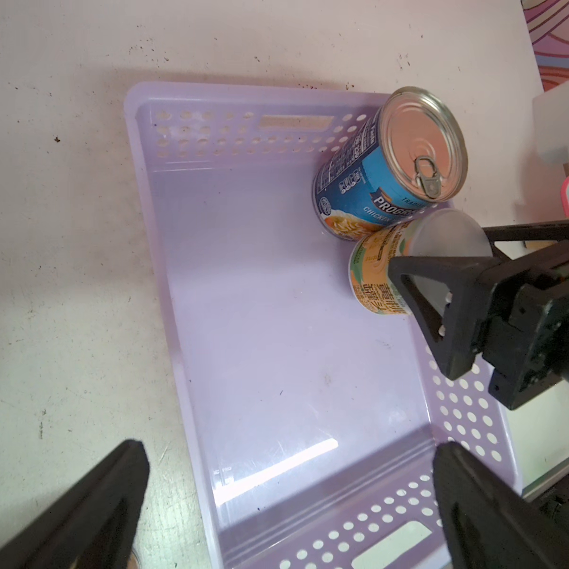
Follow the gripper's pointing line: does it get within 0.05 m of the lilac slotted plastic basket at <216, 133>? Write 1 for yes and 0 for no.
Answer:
0
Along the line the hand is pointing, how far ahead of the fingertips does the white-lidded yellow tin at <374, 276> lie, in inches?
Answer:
7.1 in
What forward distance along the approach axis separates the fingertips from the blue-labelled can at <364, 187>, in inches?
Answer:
7.7 in
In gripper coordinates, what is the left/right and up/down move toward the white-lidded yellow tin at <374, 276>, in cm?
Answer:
right by 7.4 cm and down by 3.2 cm
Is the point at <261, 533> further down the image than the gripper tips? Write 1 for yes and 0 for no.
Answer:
1
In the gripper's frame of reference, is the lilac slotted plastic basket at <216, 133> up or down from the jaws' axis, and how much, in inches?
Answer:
up by 2.8 in
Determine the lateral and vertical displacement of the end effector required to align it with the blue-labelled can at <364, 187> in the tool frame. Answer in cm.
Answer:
right by 6.1 cm and up by 3.5 cm
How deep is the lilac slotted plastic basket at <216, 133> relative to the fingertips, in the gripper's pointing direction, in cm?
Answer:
19.8 cm
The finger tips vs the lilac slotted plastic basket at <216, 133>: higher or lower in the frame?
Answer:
lower
